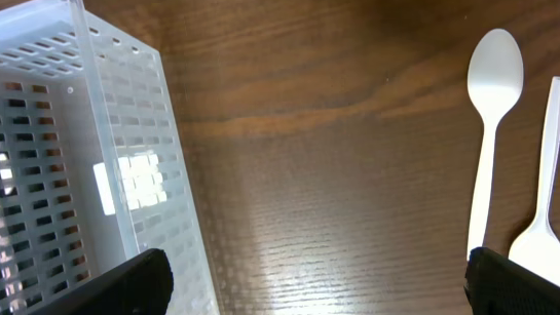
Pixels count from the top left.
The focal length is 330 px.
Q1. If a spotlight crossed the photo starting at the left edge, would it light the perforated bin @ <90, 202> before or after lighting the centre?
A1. before

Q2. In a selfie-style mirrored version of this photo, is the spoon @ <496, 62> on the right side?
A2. no

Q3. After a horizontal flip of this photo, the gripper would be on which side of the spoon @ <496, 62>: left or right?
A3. right

